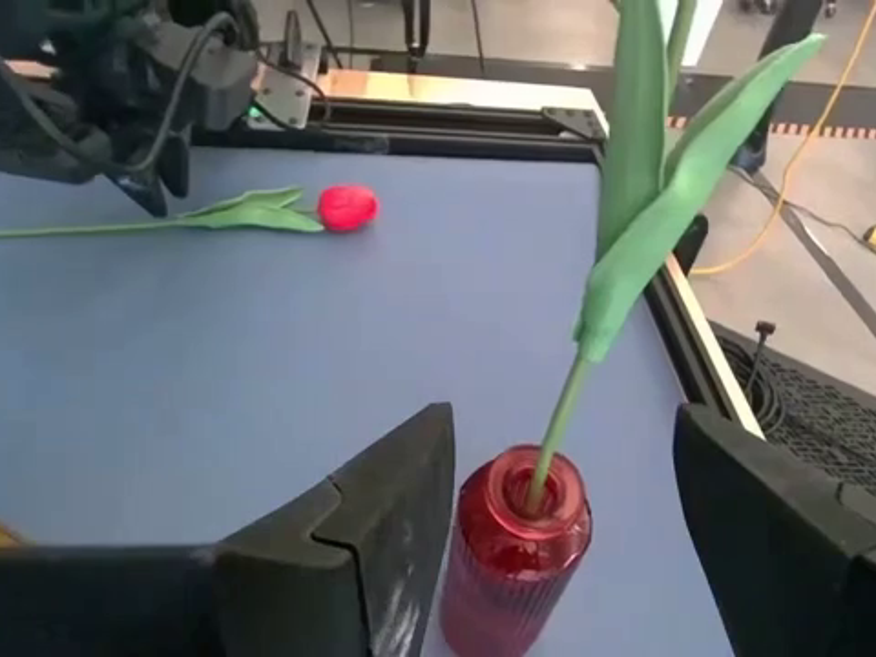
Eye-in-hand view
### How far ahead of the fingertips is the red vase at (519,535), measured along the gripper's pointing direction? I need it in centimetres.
roughly 7.2 centimetres

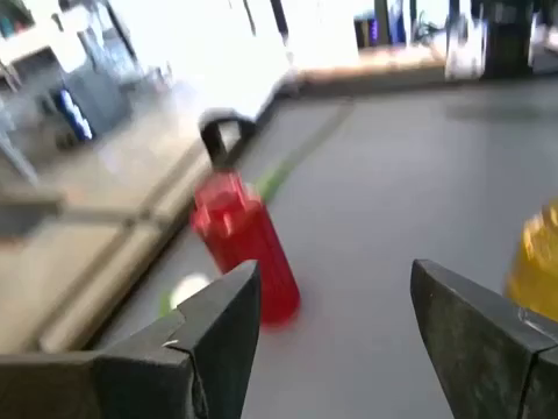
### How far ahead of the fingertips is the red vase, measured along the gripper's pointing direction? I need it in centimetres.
roughly 14.5 centimetres

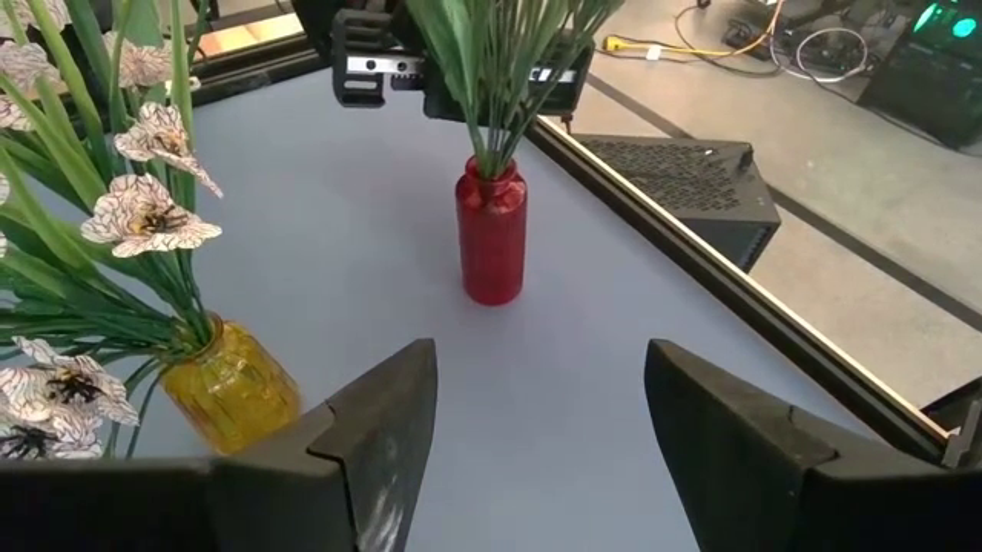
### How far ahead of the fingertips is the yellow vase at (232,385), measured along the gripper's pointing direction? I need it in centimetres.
roughly 16.0 centimetres

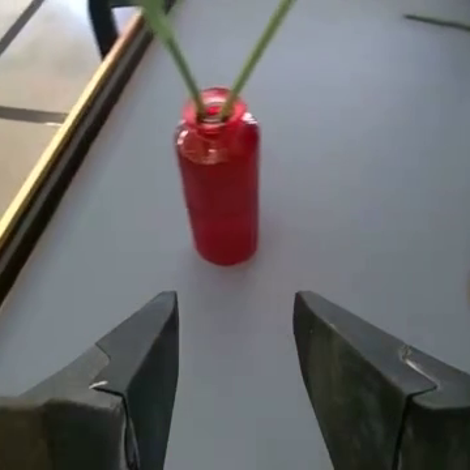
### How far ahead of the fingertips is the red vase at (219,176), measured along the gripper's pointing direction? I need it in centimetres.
roughly 15.0 centimetres

